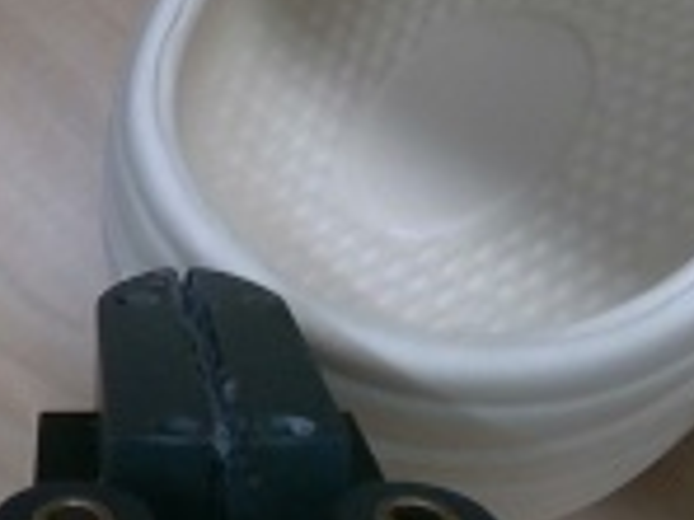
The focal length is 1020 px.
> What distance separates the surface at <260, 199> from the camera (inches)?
Maybe 5.8 inches.
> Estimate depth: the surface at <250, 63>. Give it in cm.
Roughly 15.7 centimeters from the viewpoint.
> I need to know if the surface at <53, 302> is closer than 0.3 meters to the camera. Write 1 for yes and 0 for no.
1
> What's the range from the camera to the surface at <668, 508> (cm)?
Close to 16.0 centimeters.
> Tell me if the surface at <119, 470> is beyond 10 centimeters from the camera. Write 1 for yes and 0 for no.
0
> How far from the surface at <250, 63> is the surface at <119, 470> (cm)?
Around 9.2 centimeters.
